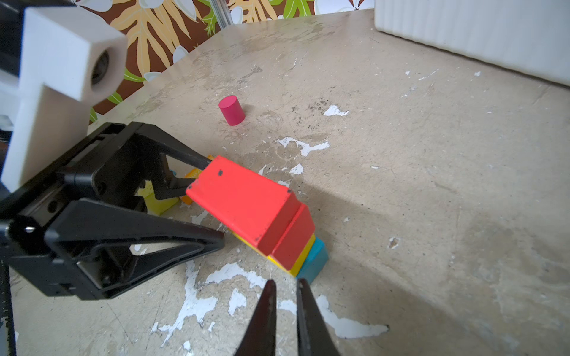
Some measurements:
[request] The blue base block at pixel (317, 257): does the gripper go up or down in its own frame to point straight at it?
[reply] Down.
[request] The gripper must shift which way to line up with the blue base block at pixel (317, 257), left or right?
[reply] Right.
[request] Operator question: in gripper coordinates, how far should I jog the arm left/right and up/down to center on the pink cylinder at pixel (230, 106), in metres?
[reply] Left by 0.074 metres and up by 0.042 metres.
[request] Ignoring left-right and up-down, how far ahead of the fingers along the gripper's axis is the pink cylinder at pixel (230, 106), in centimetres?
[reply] Roughly 23.8 centimetres.
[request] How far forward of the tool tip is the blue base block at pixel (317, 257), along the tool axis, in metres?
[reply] Roughly 0.038 metres.
